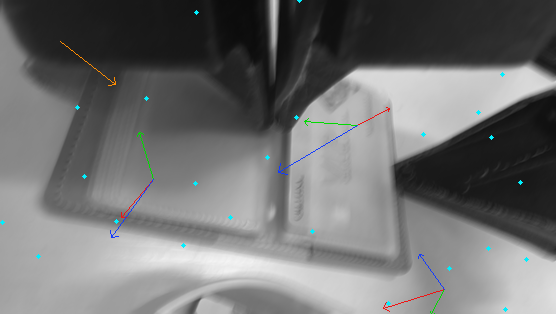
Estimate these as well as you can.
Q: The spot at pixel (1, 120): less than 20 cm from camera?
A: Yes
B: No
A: A: Yes
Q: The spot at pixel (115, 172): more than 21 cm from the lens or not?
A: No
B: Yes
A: A: No
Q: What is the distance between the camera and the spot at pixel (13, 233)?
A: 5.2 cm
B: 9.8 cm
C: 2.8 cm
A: B: 9.8 cm
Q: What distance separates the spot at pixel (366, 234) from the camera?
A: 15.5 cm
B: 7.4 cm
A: A: 15.5 cm
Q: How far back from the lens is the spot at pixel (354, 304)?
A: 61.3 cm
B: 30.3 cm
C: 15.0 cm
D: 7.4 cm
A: C: 15.0 cm
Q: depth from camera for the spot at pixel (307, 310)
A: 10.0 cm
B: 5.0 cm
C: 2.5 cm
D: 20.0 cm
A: A: 10.0 cm
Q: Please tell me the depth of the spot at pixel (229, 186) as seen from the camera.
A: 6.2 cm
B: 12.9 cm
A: B: 12.9 cm
